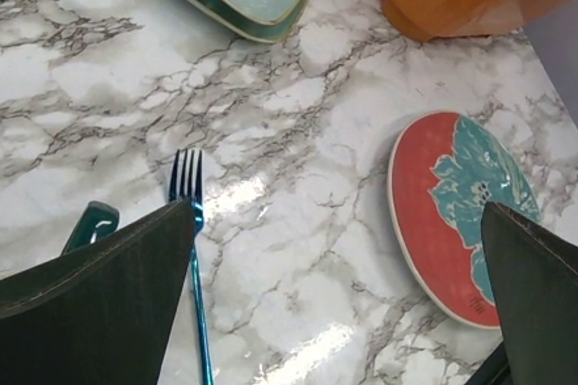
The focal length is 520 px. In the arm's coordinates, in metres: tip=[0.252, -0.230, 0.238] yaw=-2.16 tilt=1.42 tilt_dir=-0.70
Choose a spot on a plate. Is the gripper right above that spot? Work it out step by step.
Plate: pixel (450, 164)
Where the gripper would land: (132, 327)
Offset right in the picture ≈ 0.270 m
Offset up in the picture ≈ 0.184 m
Picture right, in the arm's axes = (cos(yaw), sin(yaw)) = (cos(-2.16), sin(-2.16)) = (-0.556, -0.831)
Picture up, in the arm's axes = (-sin(yaw), cos(yaw)) = (0.831, -0.556)
Move = offset right × picture right + offset up × picture up = 0.270 × (-0.556, -0.831) + 0.184 × (0.831, -0.556) = (0.003, -0.327) m
Goal = tip + move = (0.252, -0.230) + (0.003, -0.327) = (0.255, -0.557) m
Length of the move = √(0.003² + (-0.327)²) = 0.327 m
Lined up (within 0.02 m)? 0.327 ≥ 0.02, so no
